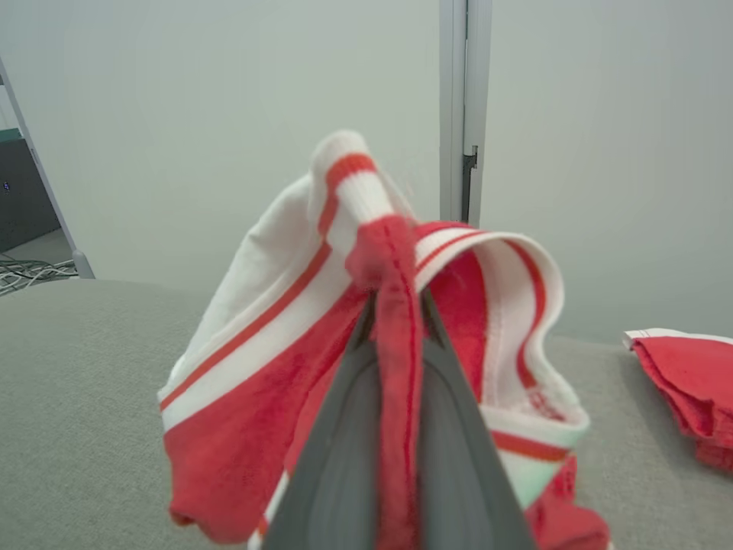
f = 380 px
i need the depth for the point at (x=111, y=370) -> 35.0 centimetres.
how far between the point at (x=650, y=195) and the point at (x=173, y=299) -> 64.7 centimetres.
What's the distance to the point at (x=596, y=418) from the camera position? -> 24.9 centimetres.
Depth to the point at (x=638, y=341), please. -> 27.9 centimetres.
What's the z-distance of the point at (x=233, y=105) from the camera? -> 65.8 centimetres.
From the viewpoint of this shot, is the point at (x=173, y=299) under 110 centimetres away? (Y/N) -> Y.
